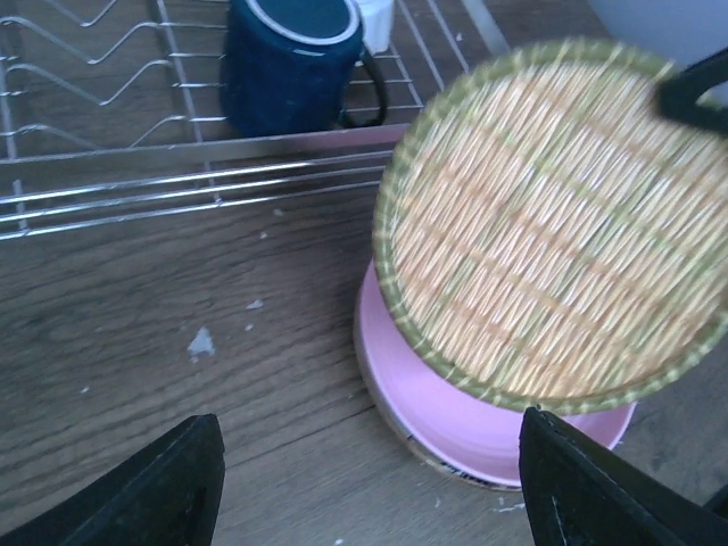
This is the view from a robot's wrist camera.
Which side of the image would the dark blue ceramic mug move toward on its way to the pink plate at (466, 431), the left or the right?
right
Given the location of the handle at (367, 59), what camera-frame translation (left/right, up/down, forward/back) would bring the pink plate at (466, 431) to it? (Unit: cm)
left by 6.3 centimetres, up by 24.2 centimetres, forward by 0.8 centimetres
Should the gripper move down or up in the image to line up with the dark blue ceramic mug?
up
